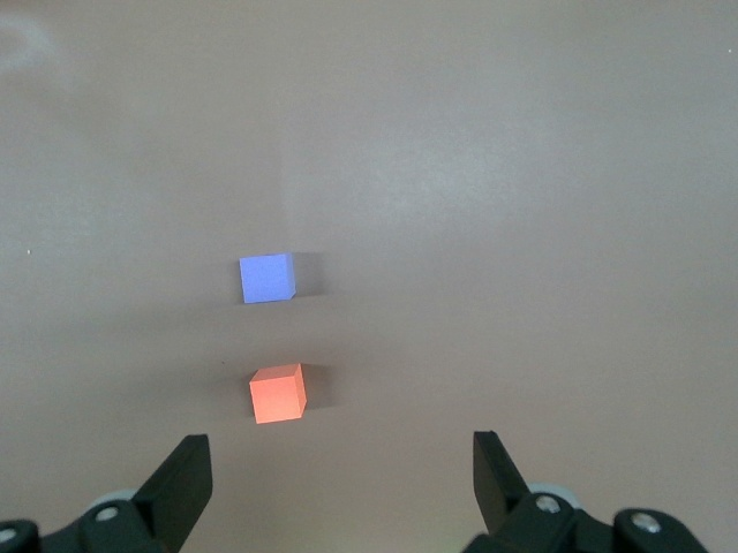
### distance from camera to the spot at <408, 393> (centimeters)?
66.7

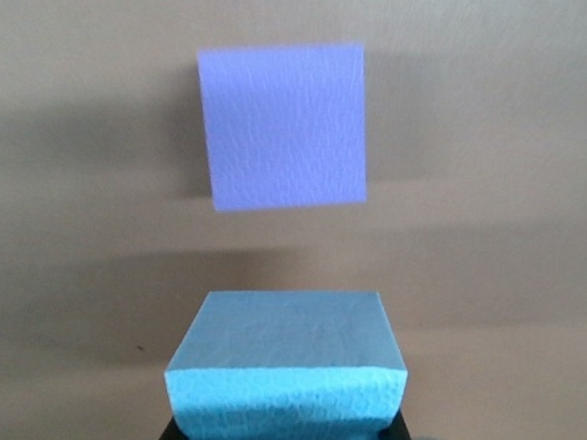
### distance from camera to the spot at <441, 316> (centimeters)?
28.1

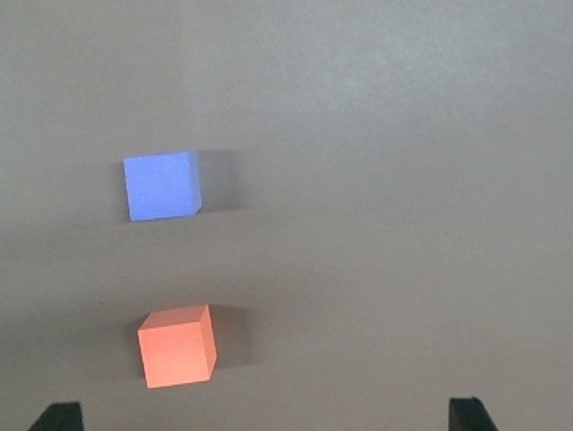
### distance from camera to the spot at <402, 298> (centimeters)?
66.2

